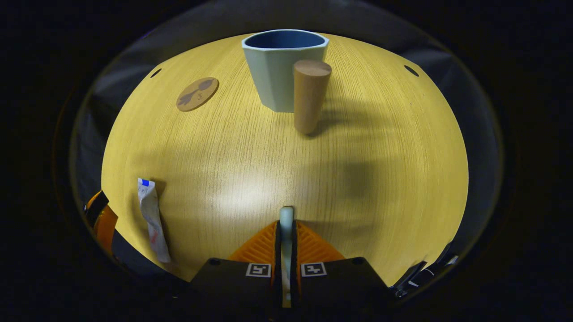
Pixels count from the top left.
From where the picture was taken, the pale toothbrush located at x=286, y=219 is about 0.130 m away.
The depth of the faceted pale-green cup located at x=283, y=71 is 0.096 m.
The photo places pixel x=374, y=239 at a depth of 0.124 m.
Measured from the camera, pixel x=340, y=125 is 0.154 m away.
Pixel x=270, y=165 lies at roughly 0.148 m from the camera.
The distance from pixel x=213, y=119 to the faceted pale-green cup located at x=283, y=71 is 0.117 m.
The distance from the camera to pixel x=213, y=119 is 0.163 m.
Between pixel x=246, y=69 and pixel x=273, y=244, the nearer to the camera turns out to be pixel x=273, y=244.
